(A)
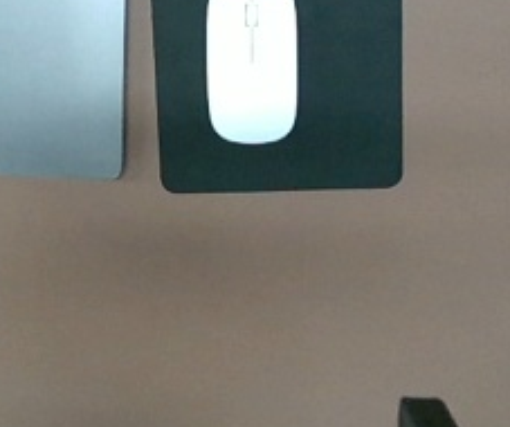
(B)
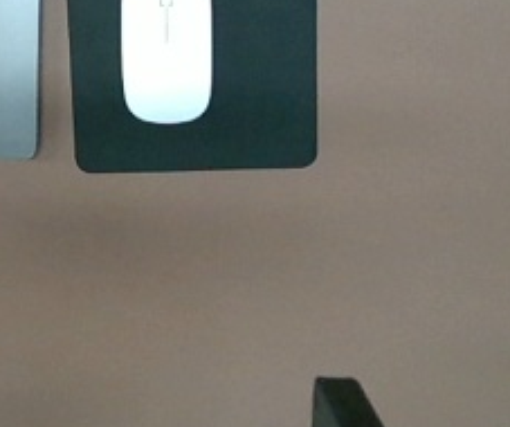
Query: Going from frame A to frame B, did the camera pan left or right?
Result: Right.
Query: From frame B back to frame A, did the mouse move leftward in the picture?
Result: No.
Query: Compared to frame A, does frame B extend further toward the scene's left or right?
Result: Right.
